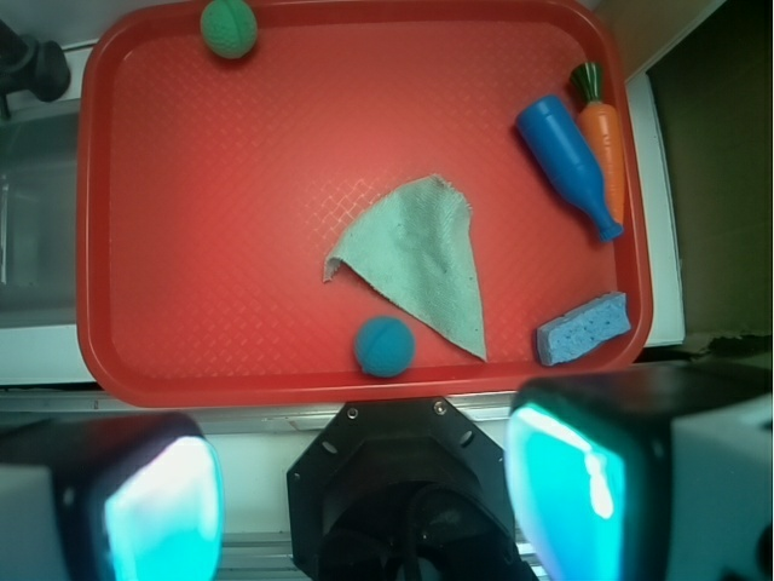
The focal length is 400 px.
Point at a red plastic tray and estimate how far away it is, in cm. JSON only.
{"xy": [242, 242], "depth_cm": 28.2}
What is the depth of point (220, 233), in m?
0.282
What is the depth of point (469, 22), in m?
0.303
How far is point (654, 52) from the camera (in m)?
0.252
